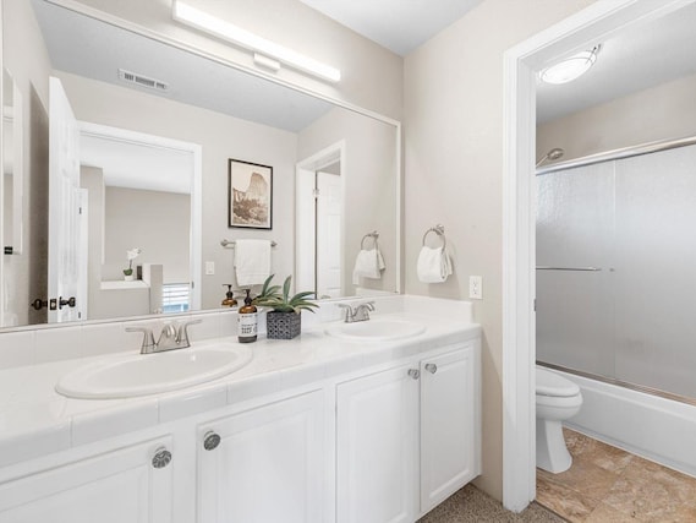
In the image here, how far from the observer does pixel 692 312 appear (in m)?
2.02

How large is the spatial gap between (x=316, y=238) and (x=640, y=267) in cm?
228

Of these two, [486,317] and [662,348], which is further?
[662,348]

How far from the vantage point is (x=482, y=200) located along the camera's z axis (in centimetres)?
157

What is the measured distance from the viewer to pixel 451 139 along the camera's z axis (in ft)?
5.65

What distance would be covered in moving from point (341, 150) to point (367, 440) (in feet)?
4.63

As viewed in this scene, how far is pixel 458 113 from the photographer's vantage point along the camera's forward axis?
169cm

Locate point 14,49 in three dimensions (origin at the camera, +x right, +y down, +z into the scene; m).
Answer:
(-1.04, -0.66, 1.01)

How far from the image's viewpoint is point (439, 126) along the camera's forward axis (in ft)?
5.87

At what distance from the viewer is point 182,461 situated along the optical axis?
777 mm

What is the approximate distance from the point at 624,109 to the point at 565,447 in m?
2.39

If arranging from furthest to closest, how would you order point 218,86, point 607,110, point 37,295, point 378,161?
point 607,110, point 378,161, point 218,86, point 37,295

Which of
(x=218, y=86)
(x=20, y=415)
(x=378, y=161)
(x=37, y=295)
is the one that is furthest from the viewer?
(x=378, y=161)

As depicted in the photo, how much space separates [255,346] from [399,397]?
0.58 meters

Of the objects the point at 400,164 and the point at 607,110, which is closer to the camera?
the point at 400,164

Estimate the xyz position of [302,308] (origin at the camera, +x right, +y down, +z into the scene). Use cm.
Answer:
(-19, 19, 136)

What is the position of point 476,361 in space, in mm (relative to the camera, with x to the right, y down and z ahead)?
(615, 480, 1539)

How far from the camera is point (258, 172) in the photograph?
4.92 ft

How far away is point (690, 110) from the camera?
2.09m

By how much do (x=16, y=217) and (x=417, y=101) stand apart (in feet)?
6.22

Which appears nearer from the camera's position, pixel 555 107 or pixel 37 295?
pixel 37 295

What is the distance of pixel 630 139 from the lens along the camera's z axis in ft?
7.73

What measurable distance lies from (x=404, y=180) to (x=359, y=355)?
4.13 feet
